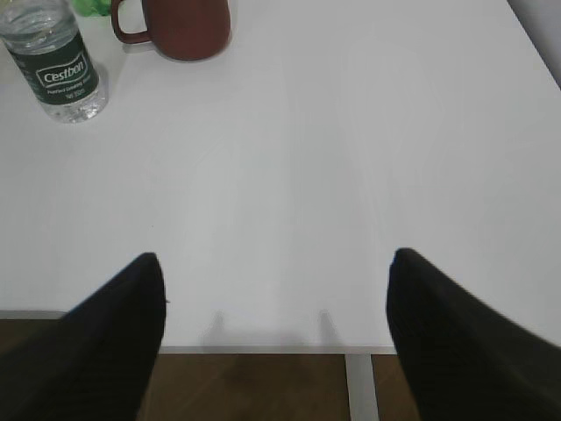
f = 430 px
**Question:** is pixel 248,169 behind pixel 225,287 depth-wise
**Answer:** Yep.

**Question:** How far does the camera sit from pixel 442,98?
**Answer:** Roughly 425 millimetres.

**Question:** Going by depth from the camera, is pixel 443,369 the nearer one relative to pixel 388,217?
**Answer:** Yep.

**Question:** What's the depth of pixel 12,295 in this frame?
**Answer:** Roughly 314 millimetres.

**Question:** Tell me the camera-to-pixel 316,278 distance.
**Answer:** Roughly 318 millimetres.

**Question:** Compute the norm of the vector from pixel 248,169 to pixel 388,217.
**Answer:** Roughly 126 millimetres.

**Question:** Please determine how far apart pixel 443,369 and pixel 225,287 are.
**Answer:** Roughly 240 millimetres.

